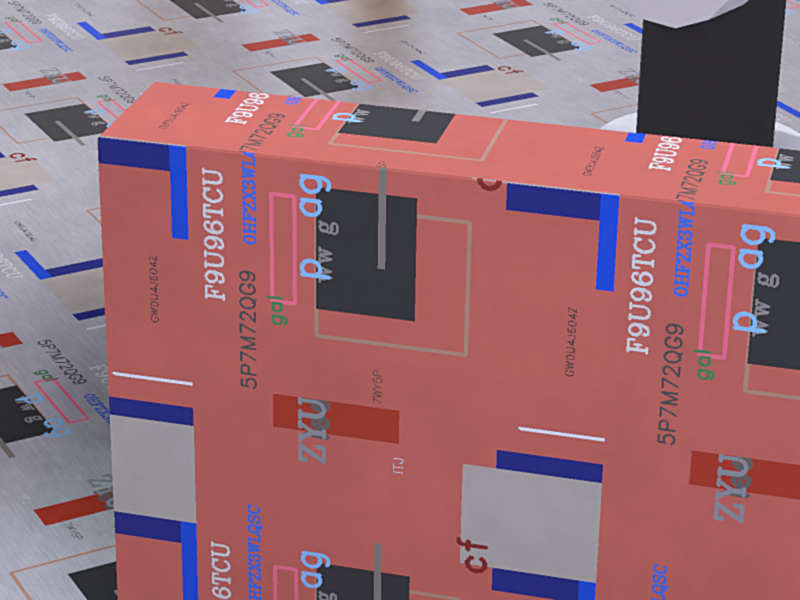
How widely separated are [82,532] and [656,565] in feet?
0.86

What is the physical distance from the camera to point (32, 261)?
1203 millimetres

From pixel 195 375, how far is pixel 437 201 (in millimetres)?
119

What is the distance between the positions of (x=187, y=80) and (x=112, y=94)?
51 millimetres

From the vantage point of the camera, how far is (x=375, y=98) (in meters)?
1.42

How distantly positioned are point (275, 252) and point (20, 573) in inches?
8.18

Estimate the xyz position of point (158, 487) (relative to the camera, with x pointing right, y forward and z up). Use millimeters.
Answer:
(-90, 867, -70)

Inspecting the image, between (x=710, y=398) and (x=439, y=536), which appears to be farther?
(x=439, y=536)

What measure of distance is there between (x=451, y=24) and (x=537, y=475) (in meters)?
0.76

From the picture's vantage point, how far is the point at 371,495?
2.771 ft

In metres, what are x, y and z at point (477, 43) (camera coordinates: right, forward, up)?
(0.050, 1.514, 0.167)

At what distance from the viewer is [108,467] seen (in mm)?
1013

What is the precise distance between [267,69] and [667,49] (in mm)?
336

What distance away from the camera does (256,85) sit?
1439mm

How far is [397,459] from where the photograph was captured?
0.83 metres

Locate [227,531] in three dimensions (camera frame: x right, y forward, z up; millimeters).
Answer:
(-64, 867, -86)

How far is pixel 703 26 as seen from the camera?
1199 mm

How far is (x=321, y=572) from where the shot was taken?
2.836 feet

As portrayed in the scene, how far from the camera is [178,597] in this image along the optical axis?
88.6cm
